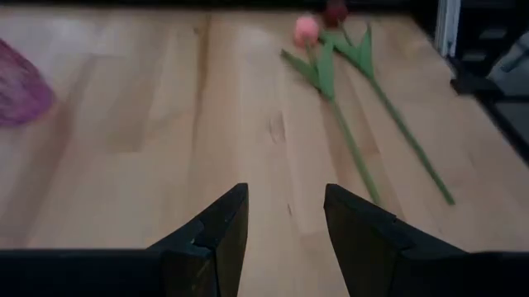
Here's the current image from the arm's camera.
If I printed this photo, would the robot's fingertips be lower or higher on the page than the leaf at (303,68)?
Lower
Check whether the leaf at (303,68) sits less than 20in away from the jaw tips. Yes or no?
Yes
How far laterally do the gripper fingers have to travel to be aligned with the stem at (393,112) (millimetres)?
131mm to the right
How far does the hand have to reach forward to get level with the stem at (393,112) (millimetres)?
Approximately 196mm
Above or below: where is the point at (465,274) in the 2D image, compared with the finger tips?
Below
